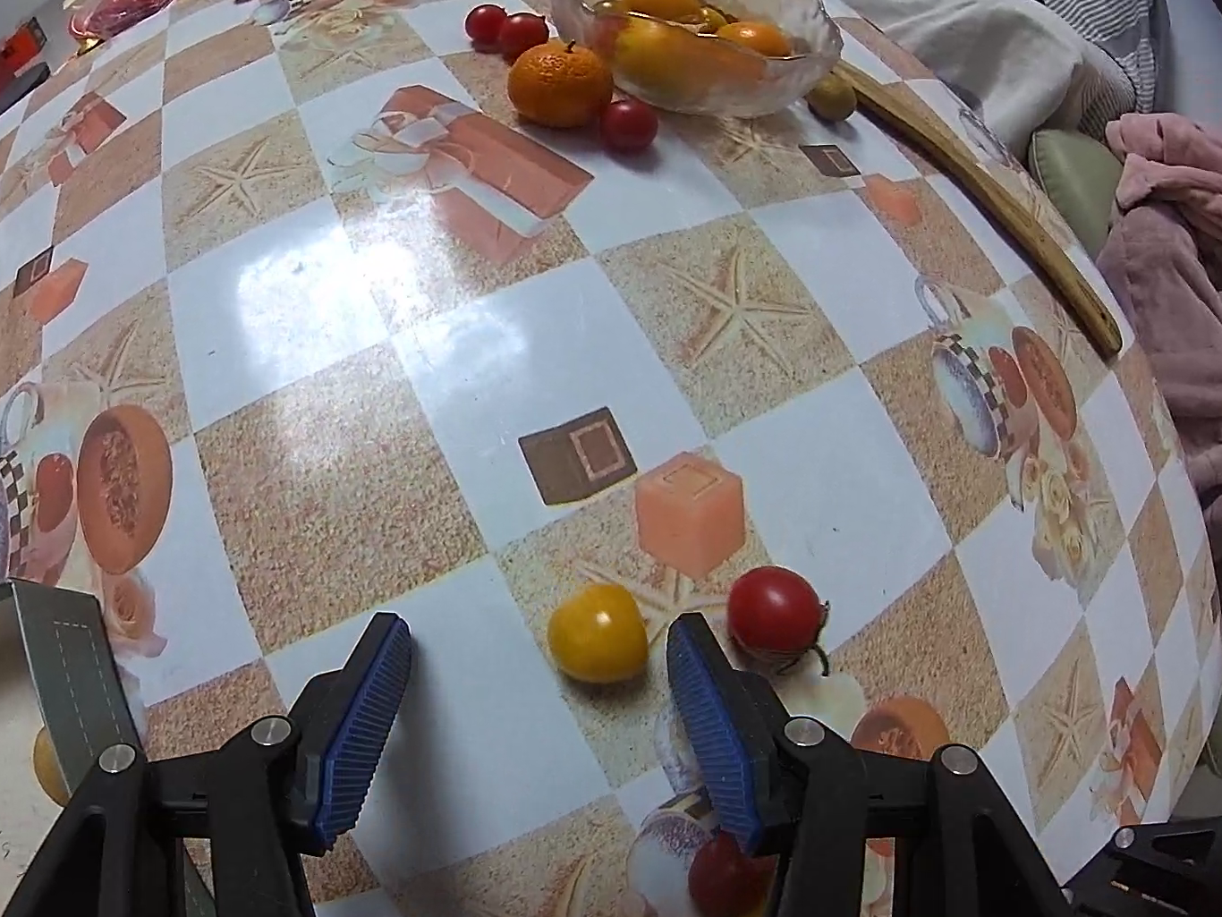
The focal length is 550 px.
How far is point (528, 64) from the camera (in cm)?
15.0
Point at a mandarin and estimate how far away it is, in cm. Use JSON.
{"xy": [559, 83], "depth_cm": 15.0}
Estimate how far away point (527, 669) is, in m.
0.12
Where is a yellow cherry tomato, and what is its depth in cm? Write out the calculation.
Location: (598, 632)
Edges: (588, 585), (604, 685)
Size in the image = √((604 - 588)² + (685 - 585)²) = 101 px
Real size ≈ 2.3 cm
Depth = focal length · real size / size in the image = 550 · 2.3 / 101 = 12.5 cm
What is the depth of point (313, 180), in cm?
16.2
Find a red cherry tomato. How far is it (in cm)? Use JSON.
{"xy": [774, 610], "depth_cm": 11.3}
